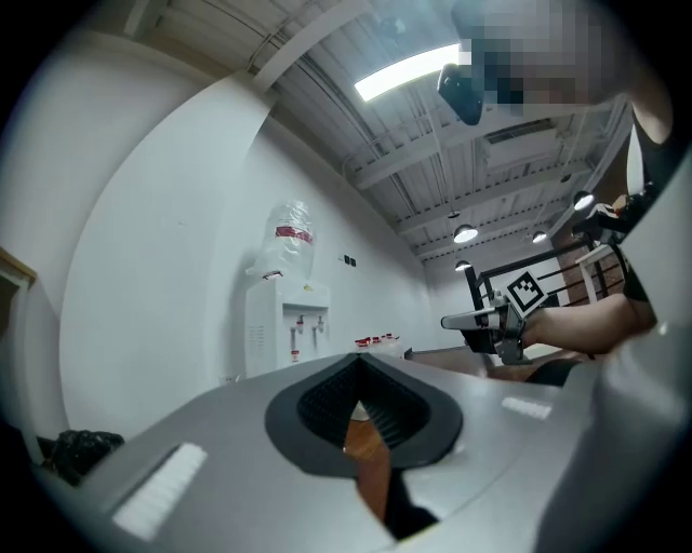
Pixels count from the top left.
Relative to point (395, 285), how far back does point (500, 282) sit?
(A) 0.4 m
(B) 0.8 m

B

does point (325, 275) exceed 2 m in distance from the camera
(A) No
(B) Yes

A

Tell me if point (442, 359) is nearer to the camera than 0.98 m.
(A) No
(B) Yes

A

